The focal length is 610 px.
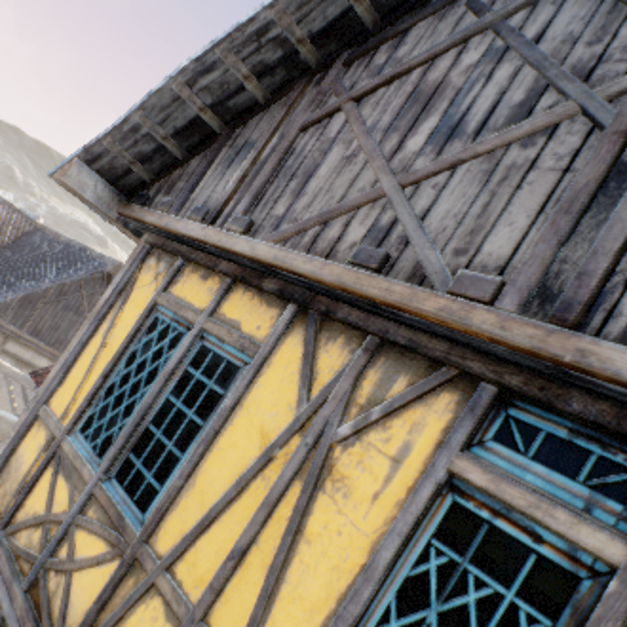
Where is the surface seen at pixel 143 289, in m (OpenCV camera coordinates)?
(-1.54, -0.21, 5.26)

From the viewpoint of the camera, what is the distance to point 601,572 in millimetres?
2293

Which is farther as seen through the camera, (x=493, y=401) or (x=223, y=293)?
(x=223, y=293)

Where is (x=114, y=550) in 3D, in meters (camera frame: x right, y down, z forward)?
(-1.29, 1.53, 3.73)

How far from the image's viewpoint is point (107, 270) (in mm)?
15818

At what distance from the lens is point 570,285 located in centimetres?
260

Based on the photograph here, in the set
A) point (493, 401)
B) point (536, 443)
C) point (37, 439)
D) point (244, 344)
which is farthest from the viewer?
point (37, 439)

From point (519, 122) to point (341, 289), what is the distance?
47.8 inches

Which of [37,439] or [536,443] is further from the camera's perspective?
[37,439]

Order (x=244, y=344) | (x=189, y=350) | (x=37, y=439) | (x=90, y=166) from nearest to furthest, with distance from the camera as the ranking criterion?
1. (x=244, y=344)
2. (x=189, y=350)
3. (x=37, y=439)
4. (x=90, y=166)

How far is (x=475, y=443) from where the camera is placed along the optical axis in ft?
9.17

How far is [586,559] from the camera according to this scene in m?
2.34

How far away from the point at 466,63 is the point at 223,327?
223 cm

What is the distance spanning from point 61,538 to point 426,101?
12.5ft

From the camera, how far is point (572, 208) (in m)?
2.79

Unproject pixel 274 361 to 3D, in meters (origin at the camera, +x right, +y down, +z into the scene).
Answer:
(-0.27, 0.31, 3.80)

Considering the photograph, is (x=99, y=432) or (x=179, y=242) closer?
(x=99, y=432)

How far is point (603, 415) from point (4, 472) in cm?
476

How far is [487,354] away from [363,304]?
74 centimetres

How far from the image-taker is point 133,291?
5.34 meters

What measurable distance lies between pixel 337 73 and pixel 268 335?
2050 mm

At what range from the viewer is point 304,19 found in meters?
4.51

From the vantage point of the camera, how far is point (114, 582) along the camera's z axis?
355 centimetres
